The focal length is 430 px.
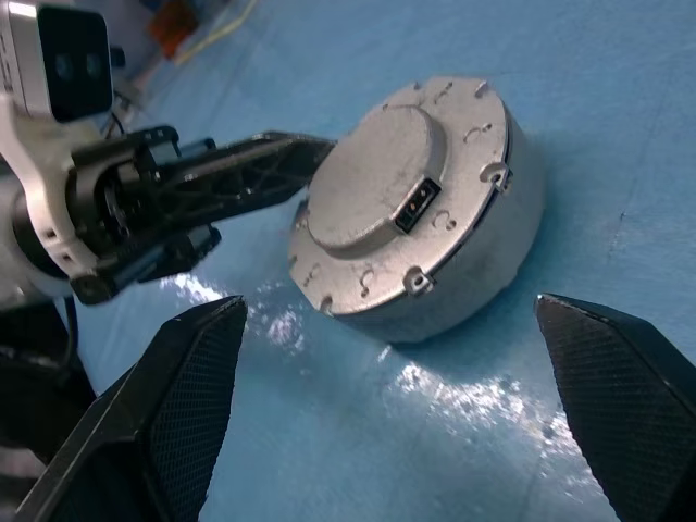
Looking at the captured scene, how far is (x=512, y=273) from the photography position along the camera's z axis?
132 millimetres

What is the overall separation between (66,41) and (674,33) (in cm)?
21.2

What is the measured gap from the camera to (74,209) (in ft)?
0.528

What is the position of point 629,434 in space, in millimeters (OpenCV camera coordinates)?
(46, 28, 69)

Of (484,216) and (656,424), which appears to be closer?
(656,424)

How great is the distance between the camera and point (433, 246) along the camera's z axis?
0.403ft

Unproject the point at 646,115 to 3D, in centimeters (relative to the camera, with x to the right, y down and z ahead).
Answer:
(10.1, -4.8, 14.2)

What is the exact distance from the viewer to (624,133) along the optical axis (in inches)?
5.67

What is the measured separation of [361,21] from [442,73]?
0.463 feet

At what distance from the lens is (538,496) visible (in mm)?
110

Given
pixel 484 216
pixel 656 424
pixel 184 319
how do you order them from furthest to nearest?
pixel 484 216 → pixel 184 319 → pixel 656 424

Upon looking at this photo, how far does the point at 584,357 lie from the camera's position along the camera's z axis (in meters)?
0.081

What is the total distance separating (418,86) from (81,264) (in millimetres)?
145

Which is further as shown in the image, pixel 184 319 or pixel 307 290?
pixel 307 290

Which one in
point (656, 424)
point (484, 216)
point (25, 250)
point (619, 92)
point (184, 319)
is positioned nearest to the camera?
point (656, 424)

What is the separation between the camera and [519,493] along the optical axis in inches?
4.47

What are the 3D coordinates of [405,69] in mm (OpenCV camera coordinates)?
(37, -115, 257)

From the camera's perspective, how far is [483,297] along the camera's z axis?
132 mm

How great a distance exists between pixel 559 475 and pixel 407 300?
0.194 feet

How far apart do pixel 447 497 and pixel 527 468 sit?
0.026 metres

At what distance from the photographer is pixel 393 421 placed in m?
0.150

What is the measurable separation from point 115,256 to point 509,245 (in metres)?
0.138

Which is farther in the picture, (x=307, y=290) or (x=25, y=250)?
(x=25, y=250)
